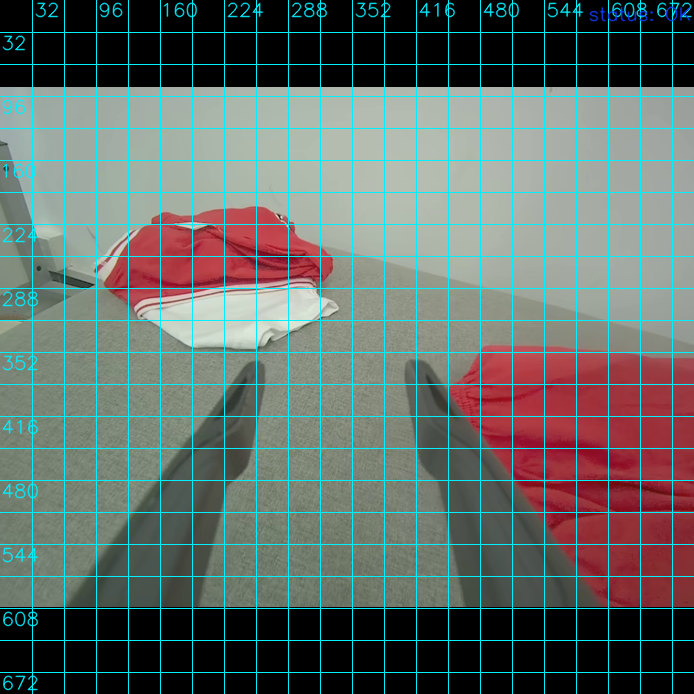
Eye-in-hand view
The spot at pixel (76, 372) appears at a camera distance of 23.9 centimetres.
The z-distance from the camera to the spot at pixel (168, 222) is 37.6 centimetres.
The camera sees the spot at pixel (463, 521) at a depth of 6.9 centimetres.
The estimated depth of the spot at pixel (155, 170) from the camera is 68.7 centimetres.
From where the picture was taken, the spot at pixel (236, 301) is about 32.4 centimetres away.
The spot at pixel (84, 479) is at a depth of 18.2 centimetres.
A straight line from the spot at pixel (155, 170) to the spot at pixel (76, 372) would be 61.0 centimetres long.
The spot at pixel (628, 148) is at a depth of 49.9 centimetres.
